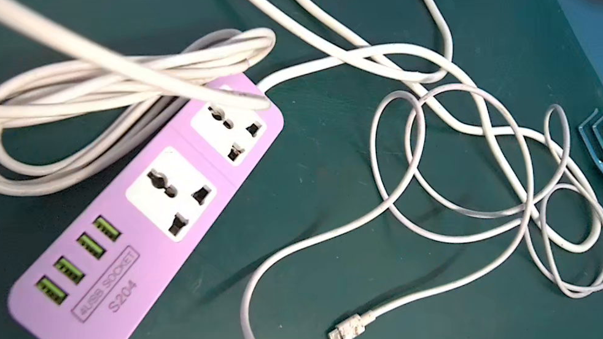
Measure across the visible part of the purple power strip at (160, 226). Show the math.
True size ≈ 4.7 cm
Opposite edges: (108, 186), (192, 250)
Size in pixels = sqrt((192 - 108)^2 + (250 - 186)^2) = 106 px
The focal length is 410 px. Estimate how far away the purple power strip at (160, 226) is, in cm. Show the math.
Distance = focal length * true size / size in pixels = 410 * 4.7 / 106 = 18.2 cm
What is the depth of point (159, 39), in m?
0.25
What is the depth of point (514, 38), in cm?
44.6
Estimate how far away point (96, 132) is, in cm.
22.0
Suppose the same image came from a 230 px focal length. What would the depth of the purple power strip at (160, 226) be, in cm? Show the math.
Distance = focal length * true size / size in pixels = 230 * 4.7 / 106 = 10.2 cm
